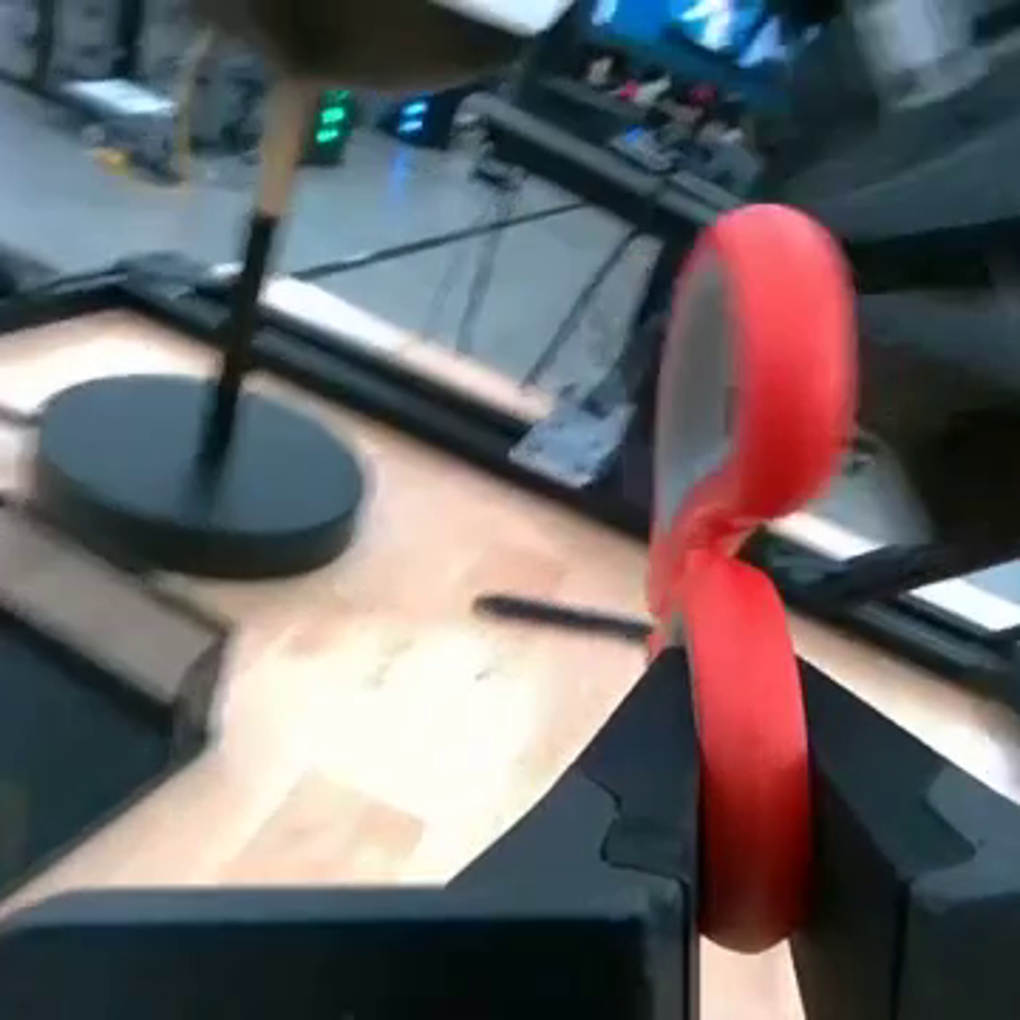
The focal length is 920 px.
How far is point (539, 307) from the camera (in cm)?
362.8
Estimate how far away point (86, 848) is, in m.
0.275
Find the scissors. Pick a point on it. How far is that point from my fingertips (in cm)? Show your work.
Where the fingertips would meet: pixel (718, 679), depth ~ 11.0 cm
Scissors: pixel (755, 378), depth ~ 8.2 cm
Ahead = object depth - fingertip depth = 8.2 - 11.0 = -2.8 cm
Right of the fingertips ~ 0.1 cm
Down from the fingertips ~ -3.2 cm
Distance = sqrt(ahead**2 + right**2 + down**2) = sqrt((-2.8)**2 + 0.1**2 + (-3.2)**2) = 4.3 cm
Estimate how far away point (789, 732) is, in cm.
8.0
